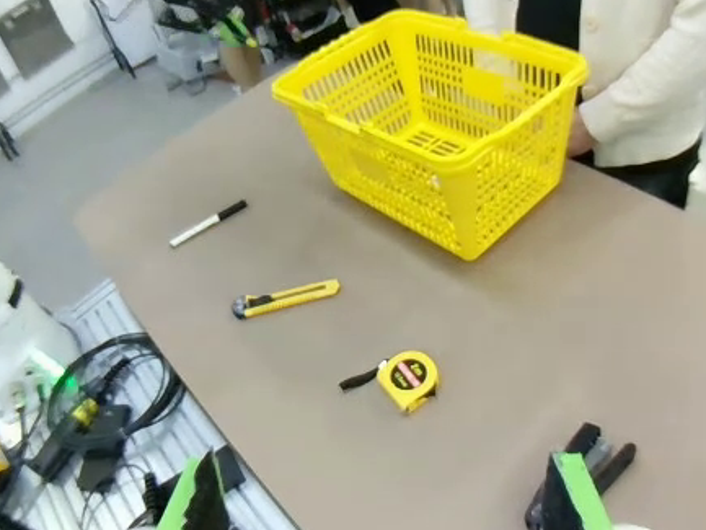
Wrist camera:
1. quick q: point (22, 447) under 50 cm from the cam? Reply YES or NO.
NO
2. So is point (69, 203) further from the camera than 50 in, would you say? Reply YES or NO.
YES
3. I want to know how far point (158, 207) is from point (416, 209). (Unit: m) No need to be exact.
0.50 m
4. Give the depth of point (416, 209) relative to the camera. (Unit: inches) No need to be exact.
28 in
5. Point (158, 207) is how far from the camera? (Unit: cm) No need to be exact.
99 cm
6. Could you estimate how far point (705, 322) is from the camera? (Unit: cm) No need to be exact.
57 cm
